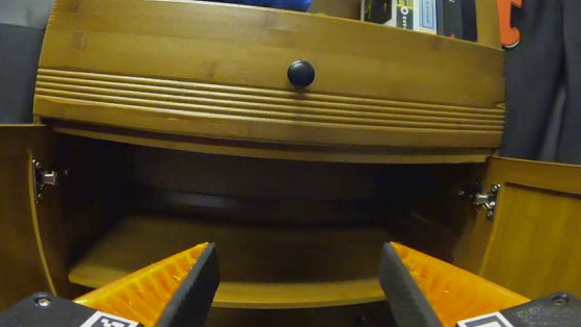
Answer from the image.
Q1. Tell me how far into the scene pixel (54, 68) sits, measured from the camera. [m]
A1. 0.260

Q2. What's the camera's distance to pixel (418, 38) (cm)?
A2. 30.2

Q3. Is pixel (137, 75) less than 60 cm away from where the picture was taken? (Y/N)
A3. Y

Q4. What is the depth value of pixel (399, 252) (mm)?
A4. 143

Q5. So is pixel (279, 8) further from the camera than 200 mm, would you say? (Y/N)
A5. Y

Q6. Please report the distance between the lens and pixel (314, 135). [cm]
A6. 30.9

